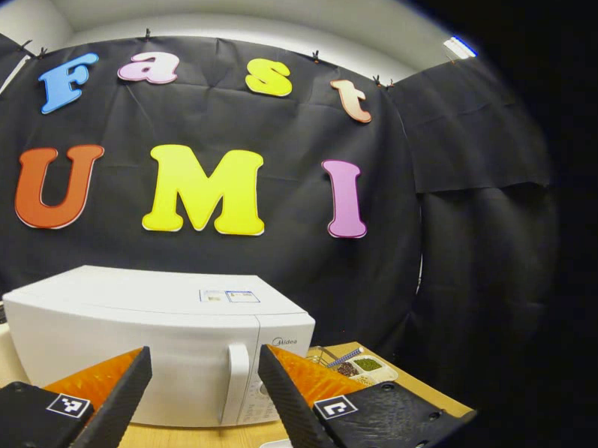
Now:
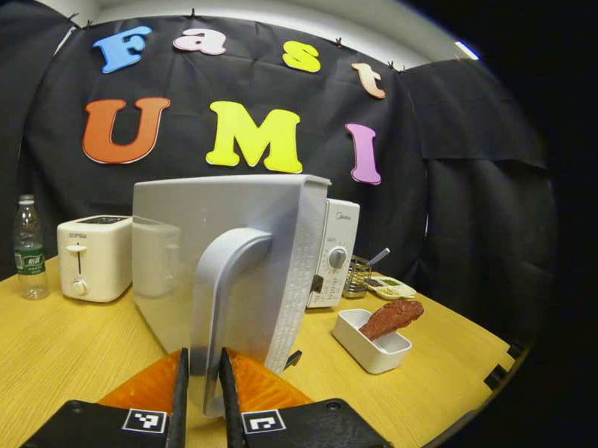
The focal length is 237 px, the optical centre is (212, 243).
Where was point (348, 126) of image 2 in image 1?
[325, 164]
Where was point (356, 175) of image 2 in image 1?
[334, 230]
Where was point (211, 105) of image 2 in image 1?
[153, 151]
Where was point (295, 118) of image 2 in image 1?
[258, 160]
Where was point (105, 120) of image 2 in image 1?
[37, 174]
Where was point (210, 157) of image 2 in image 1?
[147, 222]
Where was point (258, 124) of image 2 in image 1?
[209, 173]
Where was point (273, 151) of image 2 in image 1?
[227, 207]
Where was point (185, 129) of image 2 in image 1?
[121, 184]
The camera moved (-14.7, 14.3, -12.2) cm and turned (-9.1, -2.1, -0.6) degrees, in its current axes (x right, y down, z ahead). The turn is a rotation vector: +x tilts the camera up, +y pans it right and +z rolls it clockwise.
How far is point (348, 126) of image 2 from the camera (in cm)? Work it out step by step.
Same point in image 1: (325, 164)
Lens distortion: too large to triangulate
Depth: about 72.6 cm
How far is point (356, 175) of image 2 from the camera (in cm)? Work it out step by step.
Same point in image 1: (334, 230)
Lens distortion: too large to triangulate
Depth: about 75.4 cm
